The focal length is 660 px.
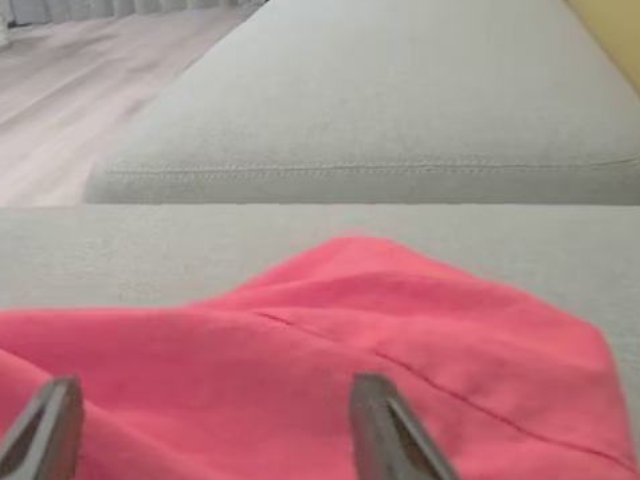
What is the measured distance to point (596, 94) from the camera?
70.1 centimetres

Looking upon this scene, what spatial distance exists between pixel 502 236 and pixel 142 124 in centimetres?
46.4

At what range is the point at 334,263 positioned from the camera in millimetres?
249

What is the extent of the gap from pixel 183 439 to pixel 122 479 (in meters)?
0.02

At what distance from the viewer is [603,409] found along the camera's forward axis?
0.18 metres

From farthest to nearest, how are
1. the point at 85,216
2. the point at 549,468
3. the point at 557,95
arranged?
the point at 557,95 > the point at 85,216 > the point at 549,468

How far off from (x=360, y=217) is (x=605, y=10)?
0.82 meters

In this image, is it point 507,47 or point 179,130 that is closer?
point 179,130

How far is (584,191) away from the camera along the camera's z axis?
596 millimetres

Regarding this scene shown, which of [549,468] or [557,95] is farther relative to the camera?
[557,95]

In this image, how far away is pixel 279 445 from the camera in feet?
0.54

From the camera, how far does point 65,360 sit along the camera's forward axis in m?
0.17

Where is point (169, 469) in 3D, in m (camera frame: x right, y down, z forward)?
(-0.035, 0.054, 0.146)

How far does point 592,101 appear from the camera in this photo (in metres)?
0.68

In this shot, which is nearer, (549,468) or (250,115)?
(549,468)

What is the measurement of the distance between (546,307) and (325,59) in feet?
2.07

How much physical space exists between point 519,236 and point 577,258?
3.4 cm

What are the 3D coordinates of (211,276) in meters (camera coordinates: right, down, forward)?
(-0.057, 0.019, 0.343)

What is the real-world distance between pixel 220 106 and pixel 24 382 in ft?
1.97

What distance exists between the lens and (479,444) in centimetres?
16.6

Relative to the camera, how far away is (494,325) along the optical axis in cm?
20.9

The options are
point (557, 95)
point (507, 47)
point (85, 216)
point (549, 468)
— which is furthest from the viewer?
point (507, 47)

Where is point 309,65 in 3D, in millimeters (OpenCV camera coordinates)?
(-16, -194, 791)
